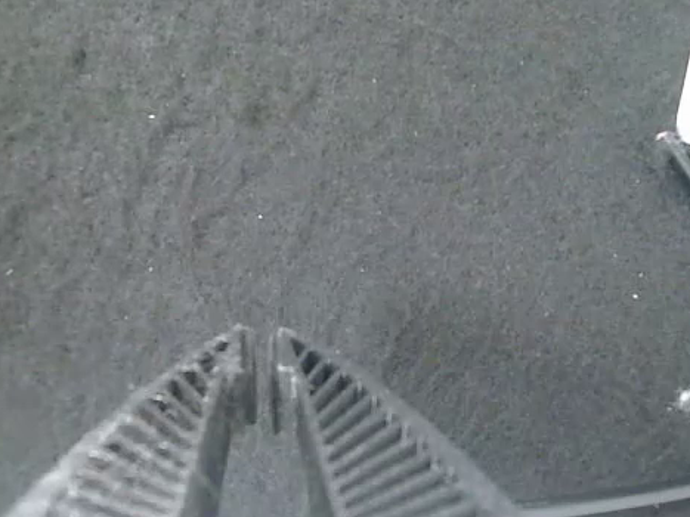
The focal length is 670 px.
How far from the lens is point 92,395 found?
16.4cm

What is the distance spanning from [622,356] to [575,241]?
30 millimetres

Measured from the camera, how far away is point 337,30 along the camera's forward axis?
0.181m

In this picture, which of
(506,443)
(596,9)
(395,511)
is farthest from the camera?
(596,9)

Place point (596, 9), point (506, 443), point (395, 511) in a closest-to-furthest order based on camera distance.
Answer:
1. point (395, 511)
2. point (506, 443)
3. point (596, 9)

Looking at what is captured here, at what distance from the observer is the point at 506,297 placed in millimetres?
169

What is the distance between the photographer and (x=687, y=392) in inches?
6.50

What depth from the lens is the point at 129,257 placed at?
6.68 inches

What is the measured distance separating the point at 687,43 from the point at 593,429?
0.338 ft

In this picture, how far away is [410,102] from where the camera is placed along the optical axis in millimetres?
178

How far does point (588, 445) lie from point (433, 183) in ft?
0.241

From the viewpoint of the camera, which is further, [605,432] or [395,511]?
[605,432]

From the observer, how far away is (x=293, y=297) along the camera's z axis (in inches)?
6.63

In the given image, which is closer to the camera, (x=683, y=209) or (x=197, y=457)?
(x=197, y=457)

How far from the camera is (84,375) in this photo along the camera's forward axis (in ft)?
0.540

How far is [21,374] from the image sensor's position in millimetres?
164

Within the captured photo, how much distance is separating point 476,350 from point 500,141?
0.054 meters

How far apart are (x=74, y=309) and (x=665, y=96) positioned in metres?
0.161

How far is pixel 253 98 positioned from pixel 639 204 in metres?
0.102

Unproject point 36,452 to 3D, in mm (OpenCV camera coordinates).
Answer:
(-76, 48, 161)

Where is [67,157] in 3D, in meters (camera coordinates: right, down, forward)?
(-0.073, -0.027, 0.174)

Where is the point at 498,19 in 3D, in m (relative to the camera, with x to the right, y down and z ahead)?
(0.041, -0.064, 0.182)
